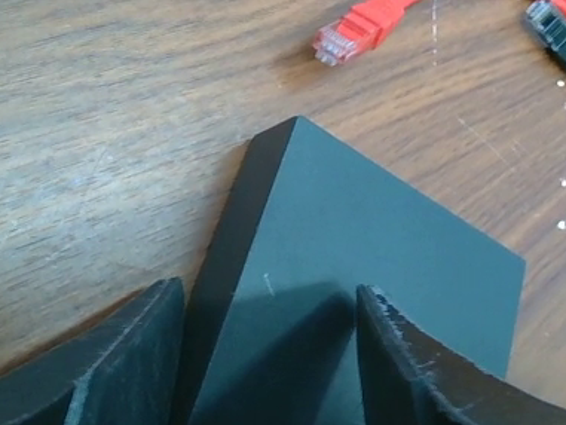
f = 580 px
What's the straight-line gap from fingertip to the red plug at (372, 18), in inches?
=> 3.8 inches.
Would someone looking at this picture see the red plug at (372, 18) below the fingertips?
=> No.
